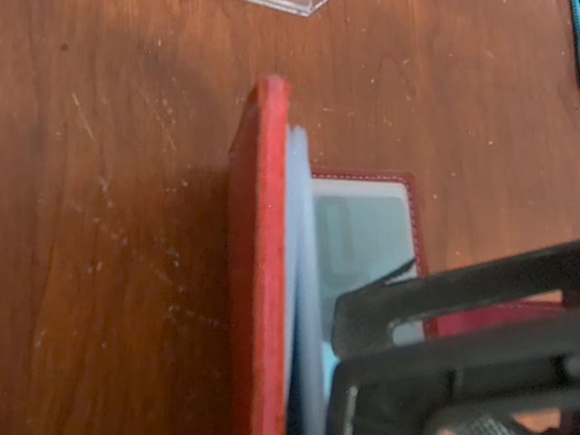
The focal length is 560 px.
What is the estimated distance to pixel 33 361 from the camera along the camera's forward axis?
0.369 ft

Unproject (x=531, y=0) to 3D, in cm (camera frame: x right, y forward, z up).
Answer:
(13.9, 32.4, 11.8)

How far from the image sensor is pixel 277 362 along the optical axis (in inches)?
2.88

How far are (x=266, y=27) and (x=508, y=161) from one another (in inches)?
6.18

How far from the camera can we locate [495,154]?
0.266m

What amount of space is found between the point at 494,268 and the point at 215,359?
0.073 m

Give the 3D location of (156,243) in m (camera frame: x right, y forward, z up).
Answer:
(-0.033, 0.135, -0.005)

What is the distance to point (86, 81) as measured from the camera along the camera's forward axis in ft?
0.410

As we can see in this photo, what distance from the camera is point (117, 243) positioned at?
0.127m

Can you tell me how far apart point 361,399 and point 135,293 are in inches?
2.54

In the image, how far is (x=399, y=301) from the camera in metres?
0.148

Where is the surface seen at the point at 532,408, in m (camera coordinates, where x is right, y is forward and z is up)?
(0.031, 0.079, -0.022)

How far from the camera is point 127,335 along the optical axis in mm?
127

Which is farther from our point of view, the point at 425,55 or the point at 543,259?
the point at 425,55

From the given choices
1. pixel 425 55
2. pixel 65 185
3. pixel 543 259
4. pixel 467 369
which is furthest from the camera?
pixel 425 55

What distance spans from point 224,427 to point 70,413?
0.041 metres

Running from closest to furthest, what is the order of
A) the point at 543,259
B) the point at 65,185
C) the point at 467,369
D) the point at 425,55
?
the point at 467,369
the point at 65,185
the point at 543,259
the point at 425,55

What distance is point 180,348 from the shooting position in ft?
0.449

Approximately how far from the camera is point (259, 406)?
75mm

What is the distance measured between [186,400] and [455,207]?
140mm

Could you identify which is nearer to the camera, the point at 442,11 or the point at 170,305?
the point at 170,305

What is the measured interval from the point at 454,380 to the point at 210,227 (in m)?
0.080
